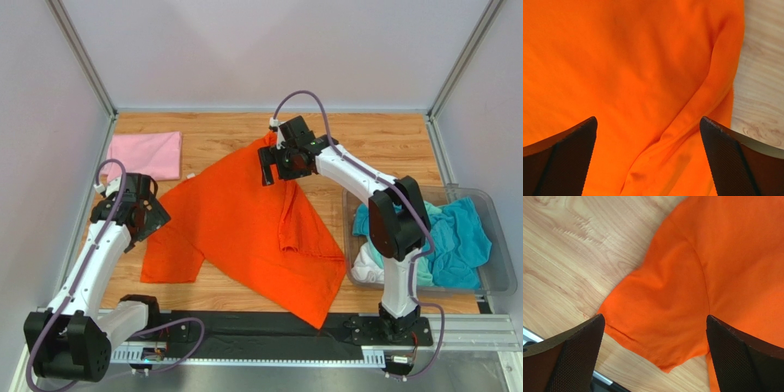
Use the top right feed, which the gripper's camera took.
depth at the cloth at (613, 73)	0.232 m
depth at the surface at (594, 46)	0.225 m
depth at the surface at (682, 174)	0.253 m
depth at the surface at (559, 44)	0.234 m
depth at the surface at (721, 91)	0.201 m
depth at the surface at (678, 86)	0.219 m
